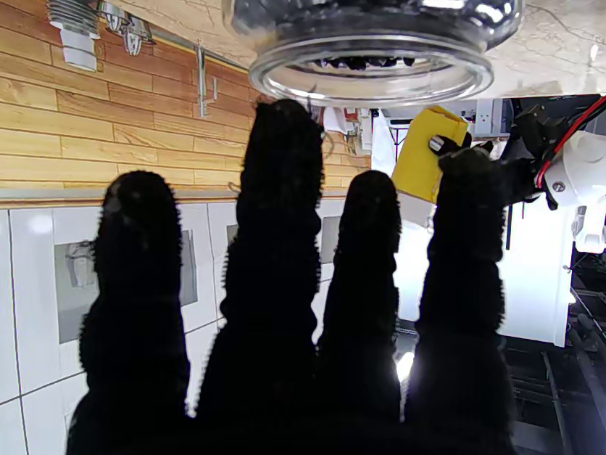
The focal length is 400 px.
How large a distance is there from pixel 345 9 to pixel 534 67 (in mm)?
589

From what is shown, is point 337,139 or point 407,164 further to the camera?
point 337,139

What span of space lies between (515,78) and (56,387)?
805 mm

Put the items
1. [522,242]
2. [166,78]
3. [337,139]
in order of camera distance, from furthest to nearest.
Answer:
[522,242]
[337,139]
[166,78]

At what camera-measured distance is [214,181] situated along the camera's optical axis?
728mm

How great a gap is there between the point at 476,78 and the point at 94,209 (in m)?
0.514

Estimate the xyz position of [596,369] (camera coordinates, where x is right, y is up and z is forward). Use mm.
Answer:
(2797, -1344, 3655)

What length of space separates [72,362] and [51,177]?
23.3 cm

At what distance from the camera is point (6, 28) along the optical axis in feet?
1.462

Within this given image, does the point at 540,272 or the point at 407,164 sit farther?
the point at 540,272

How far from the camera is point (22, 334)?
46.2 centimetres

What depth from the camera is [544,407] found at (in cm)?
330.7

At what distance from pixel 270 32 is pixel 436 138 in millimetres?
368

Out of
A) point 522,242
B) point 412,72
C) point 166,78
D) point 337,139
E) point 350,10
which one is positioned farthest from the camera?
point 522,242

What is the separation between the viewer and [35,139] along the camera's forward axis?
1.552 ft

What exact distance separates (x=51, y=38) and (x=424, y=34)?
533 mm

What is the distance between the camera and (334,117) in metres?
1.027

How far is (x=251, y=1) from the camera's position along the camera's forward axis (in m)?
0.131

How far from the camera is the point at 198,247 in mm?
699

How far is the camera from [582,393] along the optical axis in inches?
132.97

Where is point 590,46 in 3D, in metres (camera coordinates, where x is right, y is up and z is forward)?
(0.357, 0.225, 0.472)

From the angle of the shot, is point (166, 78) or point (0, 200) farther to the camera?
point (166, 78)

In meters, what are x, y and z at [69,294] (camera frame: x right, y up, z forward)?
(-0.293, -0.083, 0.506)
